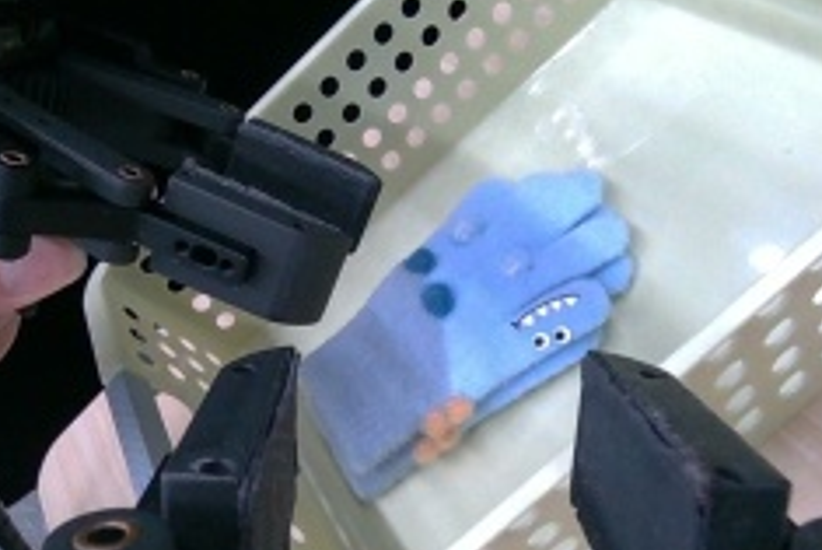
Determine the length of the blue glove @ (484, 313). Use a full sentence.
From one end to the other, the blue glove @ (484, 313) is roughly 13.1 cm.
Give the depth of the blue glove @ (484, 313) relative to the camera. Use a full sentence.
From the viewpoint of this photo, the blue glove @ (484, 313) is 27.2 cm away.
